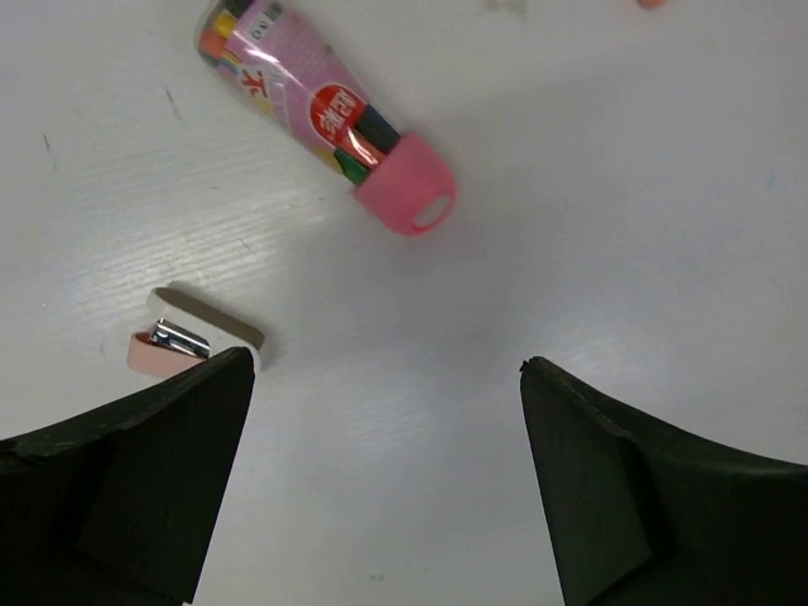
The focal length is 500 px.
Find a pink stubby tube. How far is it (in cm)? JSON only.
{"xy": [322, 120], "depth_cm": 21.6}
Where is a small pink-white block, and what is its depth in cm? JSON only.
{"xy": [190, 338], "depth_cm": 24.6}
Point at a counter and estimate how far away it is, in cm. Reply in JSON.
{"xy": [606, 202], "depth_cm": 27.9}
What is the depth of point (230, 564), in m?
0.298
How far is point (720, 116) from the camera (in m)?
0.276
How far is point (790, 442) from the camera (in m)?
0.326
